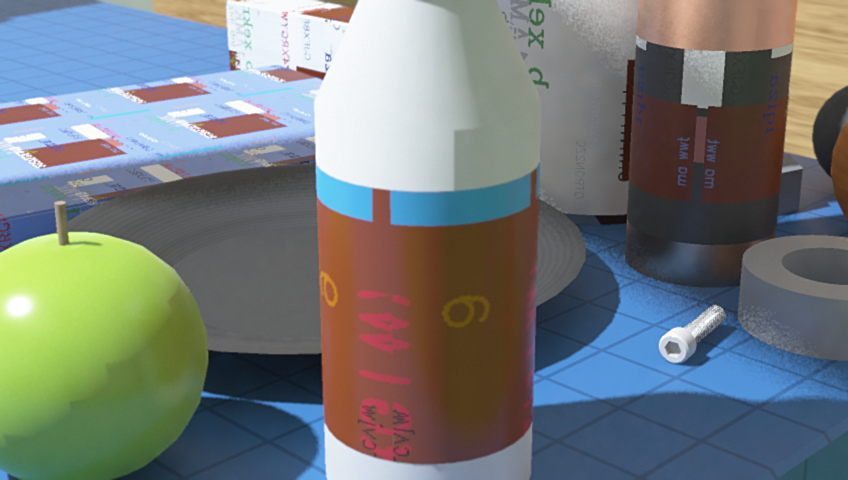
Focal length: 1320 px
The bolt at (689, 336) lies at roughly 38.1 centimeters from the camera.
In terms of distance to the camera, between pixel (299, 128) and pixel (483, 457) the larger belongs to pixel (299, 128).
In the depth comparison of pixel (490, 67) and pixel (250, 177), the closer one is pixel (490, 67).
